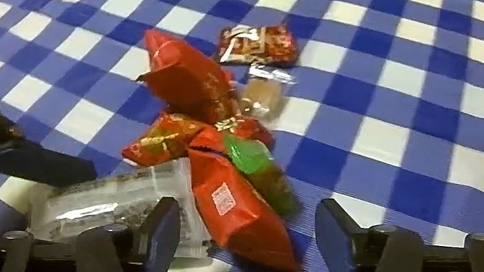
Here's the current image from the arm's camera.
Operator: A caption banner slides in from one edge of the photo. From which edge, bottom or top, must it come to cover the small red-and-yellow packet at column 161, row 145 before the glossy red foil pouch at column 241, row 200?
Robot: top
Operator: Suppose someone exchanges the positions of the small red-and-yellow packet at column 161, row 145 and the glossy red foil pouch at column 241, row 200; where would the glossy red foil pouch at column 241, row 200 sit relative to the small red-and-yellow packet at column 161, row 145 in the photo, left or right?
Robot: left
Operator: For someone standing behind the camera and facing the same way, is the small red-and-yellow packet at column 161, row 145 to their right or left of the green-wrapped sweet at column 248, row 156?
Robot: left
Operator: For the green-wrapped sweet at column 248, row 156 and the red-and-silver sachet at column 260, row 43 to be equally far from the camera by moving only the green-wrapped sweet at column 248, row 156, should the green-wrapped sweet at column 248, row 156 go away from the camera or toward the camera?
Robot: away from the camera
